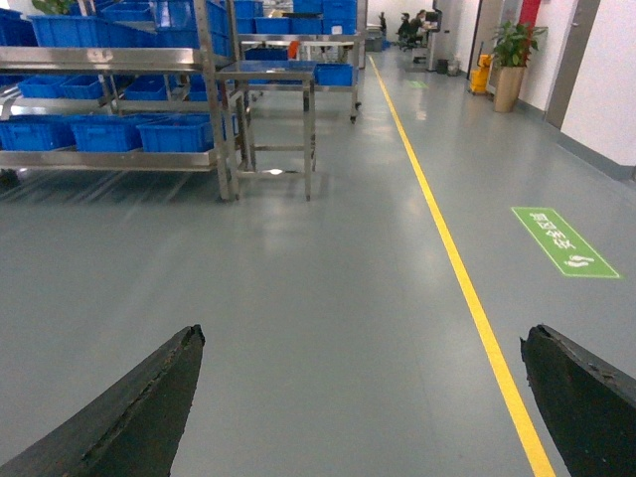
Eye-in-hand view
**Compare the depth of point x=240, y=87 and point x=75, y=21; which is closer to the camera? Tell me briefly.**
Going with point x=75, y=21.

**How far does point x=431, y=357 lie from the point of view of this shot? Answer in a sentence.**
The camera is 143 centimetres from point x=431, y=357.

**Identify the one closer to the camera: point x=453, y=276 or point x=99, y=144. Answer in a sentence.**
The closer one is point x=453, y=276.

